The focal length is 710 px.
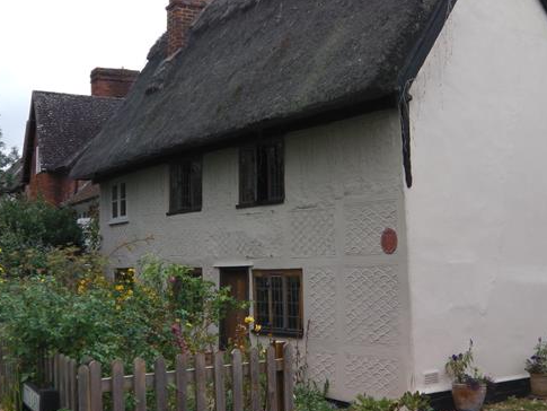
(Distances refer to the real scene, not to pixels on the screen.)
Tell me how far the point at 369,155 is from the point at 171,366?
480 centimetres

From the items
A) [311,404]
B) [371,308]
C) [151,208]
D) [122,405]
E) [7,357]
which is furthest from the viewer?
[151,208]

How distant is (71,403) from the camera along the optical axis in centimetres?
515

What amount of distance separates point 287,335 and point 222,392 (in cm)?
578

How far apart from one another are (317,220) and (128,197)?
24.2 ft

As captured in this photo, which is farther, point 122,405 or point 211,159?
point 211,159

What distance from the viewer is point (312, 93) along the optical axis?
10.1m

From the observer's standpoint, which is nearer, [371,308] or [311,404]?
[311,404]

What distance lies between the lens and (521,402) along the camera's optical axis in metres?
10.1

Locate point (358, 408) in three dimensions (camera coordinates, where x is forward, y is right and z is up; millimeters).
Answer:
(7264, 857, -2052)

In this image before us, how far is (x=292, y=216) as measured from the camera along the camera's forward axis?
1125cm

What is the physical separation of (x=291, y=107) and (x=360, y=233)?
207 centimetres

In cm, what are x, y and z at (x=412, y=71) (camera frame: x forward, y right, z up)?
(949, 184, 178)

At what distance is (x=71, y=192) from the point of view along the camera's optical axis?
25637 millimetres

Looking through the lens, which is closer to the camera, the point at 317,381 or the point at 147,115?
the point at 317,381

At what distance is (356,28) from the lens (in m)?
10.7

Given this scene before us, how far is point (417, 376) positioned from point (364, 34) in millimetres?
4807

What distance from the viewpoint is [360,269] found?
32.8ft

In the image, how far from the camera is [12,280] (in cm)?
1056

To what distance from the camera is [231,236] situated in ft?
41.3

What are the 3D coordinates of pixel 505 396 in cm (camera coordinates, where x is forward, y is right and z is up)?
(1022, 330, -272)

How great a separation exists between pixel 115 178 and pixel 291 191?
764 centimetres

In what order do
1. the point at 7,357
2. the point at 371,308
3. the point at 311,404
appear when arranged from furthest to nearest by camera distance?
the point at 371,308
the point at 311,404
the point at 7,357
